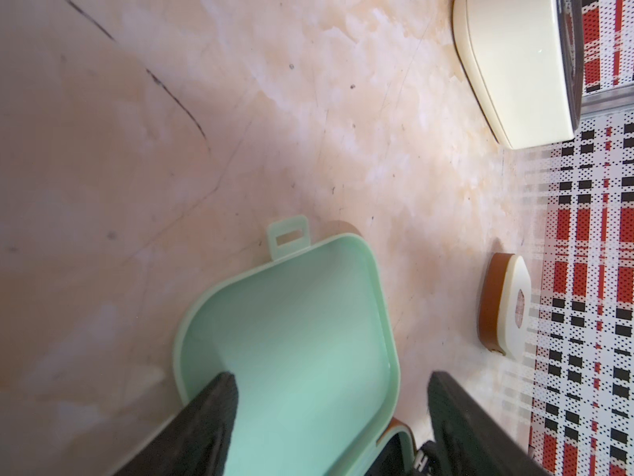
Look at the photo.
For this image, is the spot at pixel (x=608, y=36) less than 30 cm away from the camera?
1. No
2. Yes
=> 1. No
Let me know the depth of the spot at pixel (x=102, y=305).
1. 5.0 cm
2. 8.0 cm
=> 2. 8.0 cm
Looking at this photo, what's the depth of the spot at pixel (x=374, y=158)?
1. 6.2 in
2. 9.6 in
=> 1. 6.2 in
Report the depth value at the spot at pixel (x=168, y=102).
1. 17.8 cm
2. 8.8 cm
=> 2. 8.8 cm
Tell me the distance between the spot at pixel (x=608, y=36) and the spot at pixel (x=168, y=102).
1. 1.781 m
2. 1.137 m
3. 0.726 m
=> 3. 0.726 m
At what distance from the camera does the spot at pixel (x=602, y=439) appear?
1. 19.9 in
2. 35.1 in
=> 1. 19.9 in
